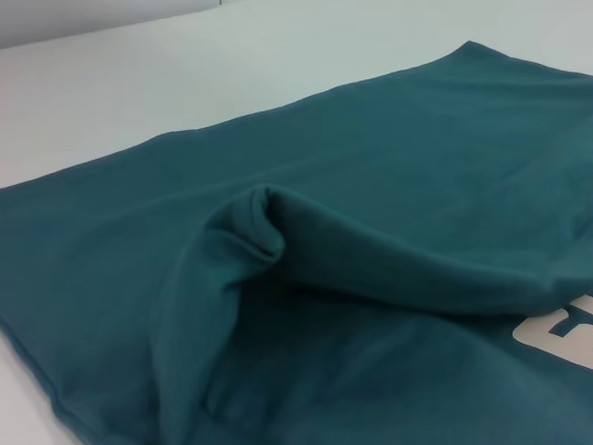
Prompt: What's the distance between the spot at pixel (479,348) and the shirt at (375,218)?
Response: 0.133 m

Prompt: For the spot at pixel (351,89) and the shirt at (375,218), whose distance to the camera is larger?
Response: The spot at pixel (351,89)

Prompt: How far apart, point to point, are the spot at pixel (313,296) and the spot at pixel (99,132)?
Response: 0.313 m

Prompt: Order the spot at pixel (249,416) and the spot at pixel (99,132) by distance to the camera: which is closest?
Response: The spot at pixel (249,416)

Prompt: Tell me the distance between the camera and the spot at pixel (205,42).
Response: 0.807 m

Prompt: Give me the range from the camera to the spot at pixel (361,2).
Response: 0.958 m

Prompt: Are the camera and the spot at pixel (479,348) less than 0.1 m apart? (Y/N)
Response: N

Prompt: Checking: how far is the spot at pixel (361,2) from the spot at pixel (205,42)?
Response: 0.270 m

